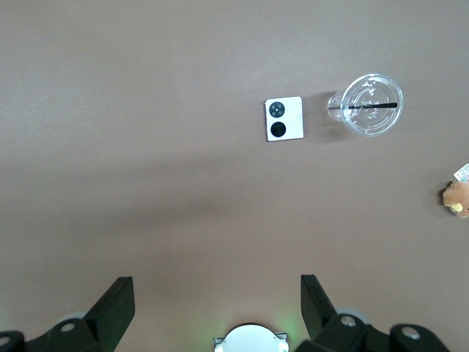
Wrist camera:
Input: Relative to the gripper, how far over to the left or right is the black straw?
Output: Right 24.3 cm
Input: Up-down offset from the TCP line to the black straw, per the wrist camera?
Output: Up 13.6 cm
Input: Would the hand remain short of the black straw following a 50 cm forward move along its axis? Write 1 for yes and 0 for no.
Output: 0
